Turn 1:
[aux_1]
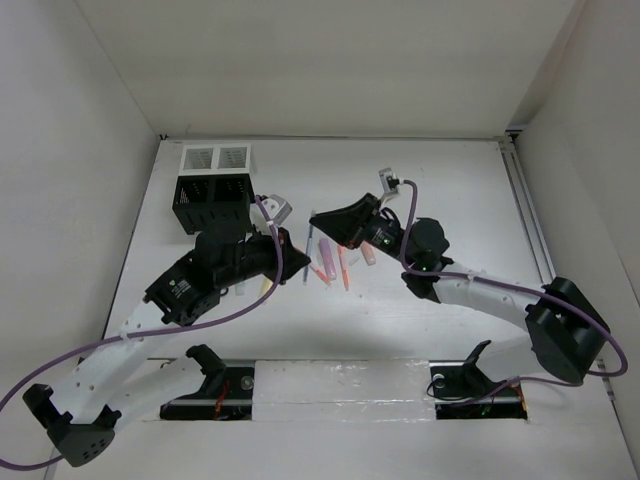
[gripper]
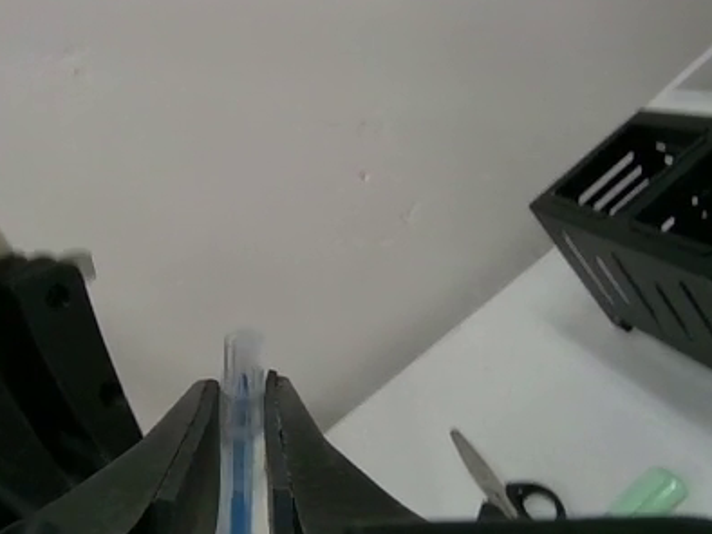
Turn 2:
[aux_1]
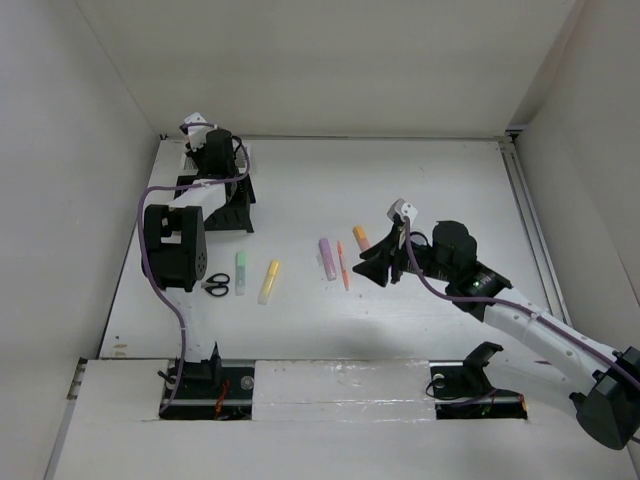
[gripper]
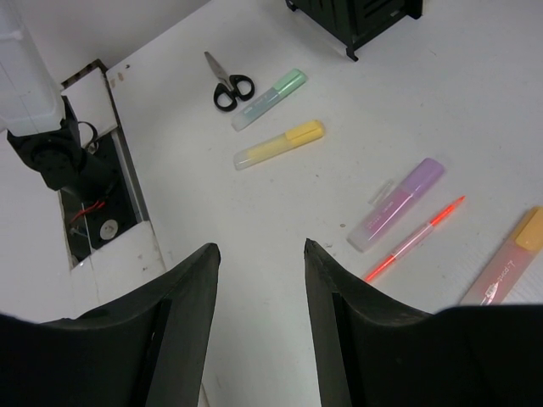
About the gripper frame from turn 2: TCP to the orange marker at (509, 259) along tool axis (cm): 6.5
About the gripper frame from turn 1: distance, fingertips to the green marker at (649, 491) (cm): 36.6
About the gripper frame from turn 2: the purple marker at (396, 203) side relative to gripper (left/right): right
